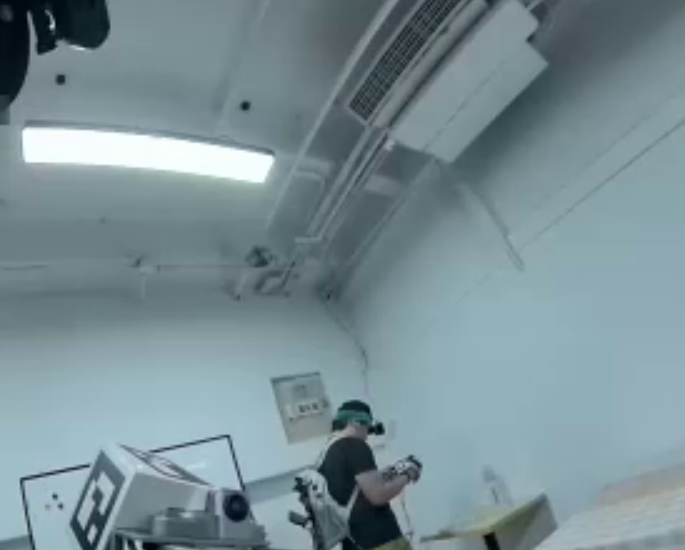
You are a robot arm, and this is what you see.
Q: I need to know which of pixel [553, 291] and pixel [283, 338] is farther from the camera.
A: Pixel [283, 338].
Q: When you look at this photo, can you tell me which of the two, pixel [358, 256] or pixel [143, 156], is positioned farther away from the camera that took it?
A: Pixel [358, 256].
Q: Estimate the true distance between pixel [281, 433] and pixel [236, 261].
A: 1.38 m.
Q: From the camera's viewpoint, is pixel [388, 221] closer in than pixel [281, 433]? (yes/no)
A: No.
